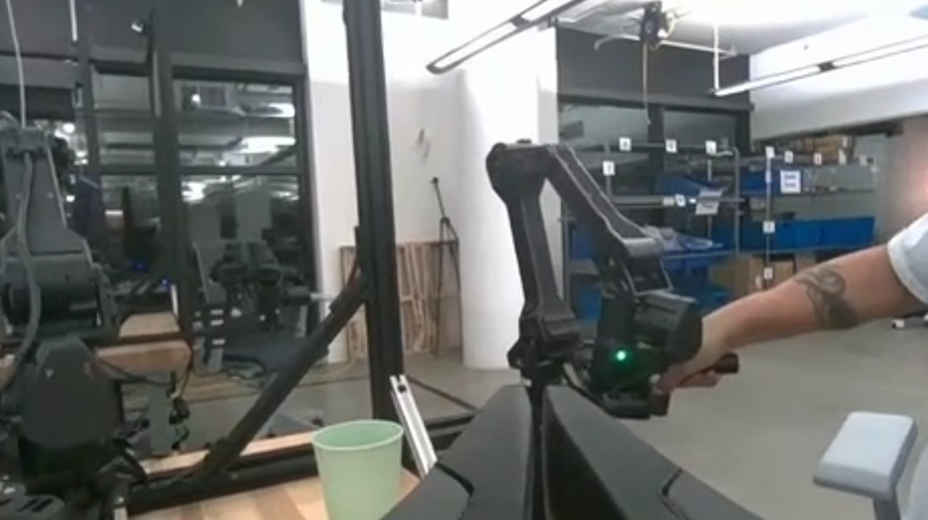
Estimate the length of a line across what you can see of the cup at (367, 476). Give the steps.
Actual span ≈ 6.7 cm
Endpoints: (323, 486), (400, 469)
Span in pixels = √((400 - 323)² + (486 - 469)²) = 79 px
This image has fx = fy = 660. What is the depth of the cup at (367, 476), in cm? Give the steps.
Distance from the camera = focal length · actual span / span in pixels = 660 · 6.7 / 79 = 56.0 cm
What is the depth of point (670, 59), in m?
5.361
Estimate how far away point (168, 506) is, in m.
0.704
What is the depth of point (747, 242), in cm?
551.1
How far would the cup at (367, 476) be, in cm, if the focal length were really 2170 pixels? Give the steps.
Distance from the camera = focal length · actual span / span in pixels = 2170 · 6.7 / 79 = 184.0 cm
